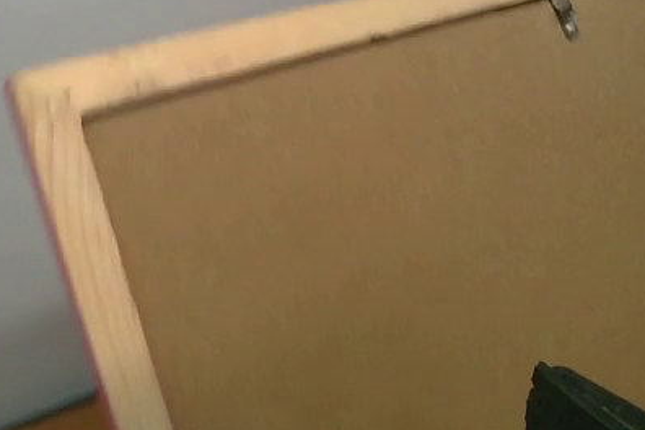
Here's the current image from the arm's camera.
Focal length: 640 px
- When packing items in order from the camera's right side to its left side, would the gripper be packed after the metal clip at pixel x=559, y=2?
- yes
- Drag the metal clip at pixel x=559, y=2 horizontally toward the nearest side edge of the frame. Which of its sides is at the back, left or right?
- left
